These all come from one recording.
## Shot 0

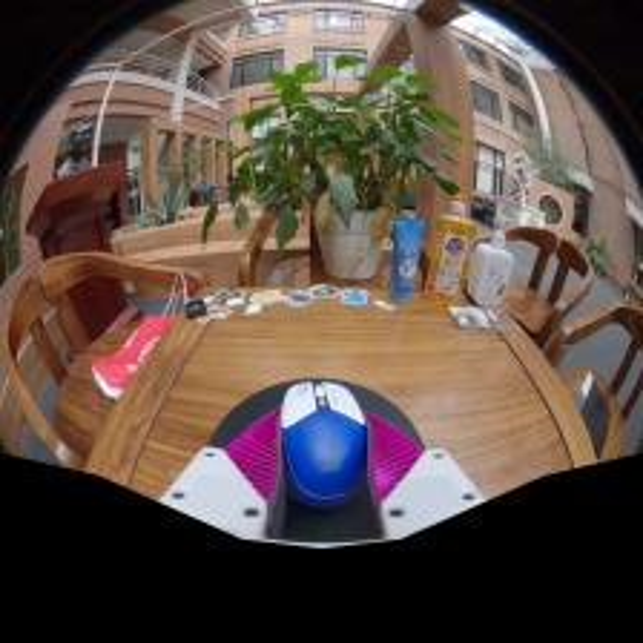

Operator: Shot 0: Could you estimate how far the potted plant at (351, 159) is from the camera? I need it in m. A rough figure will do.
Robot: roughly 0.79 metres
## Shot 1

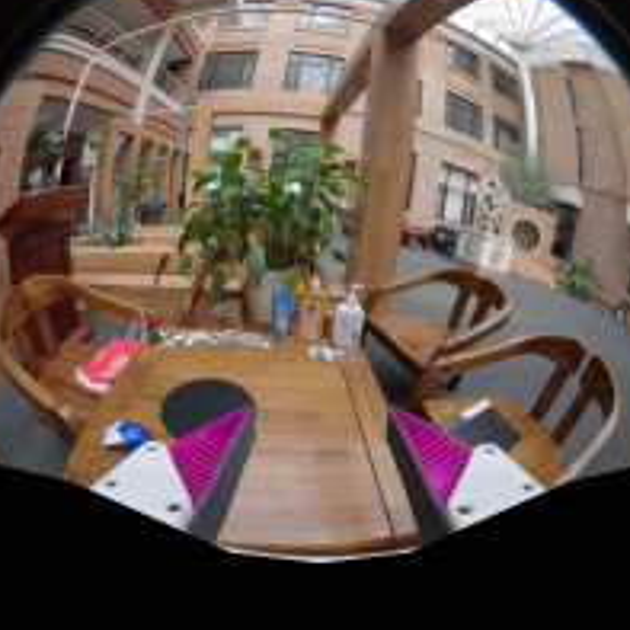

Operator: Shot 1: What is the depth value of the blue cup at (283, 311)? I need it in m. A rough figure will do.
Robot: roughly 0.82 metres
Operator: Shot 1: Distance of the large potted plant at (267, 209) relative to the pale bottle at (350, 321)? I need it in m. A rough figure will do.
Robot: roughly 0.67 metres
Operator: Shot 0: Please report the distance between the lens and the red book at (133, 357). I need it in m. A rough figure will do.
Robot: roughly 0.51 metres
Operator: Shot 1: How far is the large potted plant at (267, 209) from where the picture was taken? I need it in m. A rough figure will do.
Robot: roughly 1.17 metres
